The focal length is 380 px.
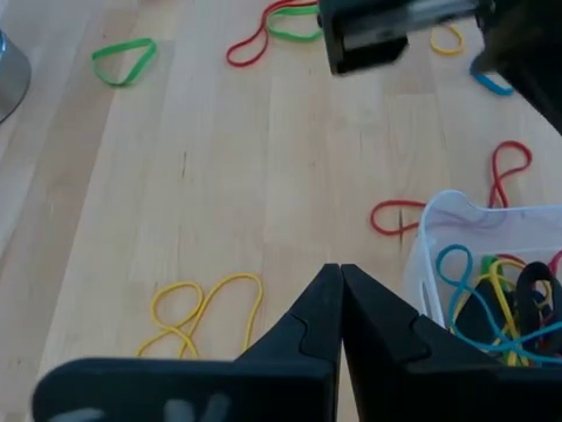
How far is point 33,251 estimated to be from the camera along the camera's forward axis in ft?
0.911

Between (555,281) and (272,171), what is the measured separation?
0.658 ft

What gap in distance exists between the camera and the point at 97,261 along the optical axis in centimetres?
27.1

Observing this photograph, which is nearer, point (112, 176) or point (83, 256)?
point (83, 256)

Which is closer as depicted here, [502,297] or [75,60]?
[502,297]

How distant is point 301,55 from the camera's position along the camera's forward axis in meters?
0.346

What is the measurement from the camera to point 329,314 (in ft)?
0.239

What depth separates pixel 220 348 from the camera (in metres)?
0.239

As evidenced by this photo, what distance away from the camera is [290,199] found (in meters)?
0.283

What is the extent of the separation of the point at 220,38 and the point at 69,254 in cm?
23.4

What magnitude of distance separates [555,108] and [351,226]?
0.155 metres

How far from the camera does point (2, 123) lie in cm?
33.3

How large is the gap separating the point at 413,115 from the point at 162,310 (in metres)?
0.244

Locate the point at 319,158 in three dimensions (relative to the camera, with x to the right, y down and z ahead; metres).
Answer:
(0.030, -0.041, 0.297)

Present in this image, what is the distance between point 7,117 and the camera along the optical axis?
335 mm

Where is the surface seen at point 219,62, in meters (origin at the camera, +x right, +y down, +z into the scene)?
(-0.056, -0.135, 0.349)

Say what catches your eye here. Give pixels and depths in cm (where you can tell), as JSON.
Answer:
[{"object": "bin", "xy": [523, 229], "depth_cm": 26.0}, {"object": "yellow band", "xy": [201, 307]}]

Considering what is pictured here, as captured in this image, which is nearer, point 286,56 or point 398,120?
point 398,120
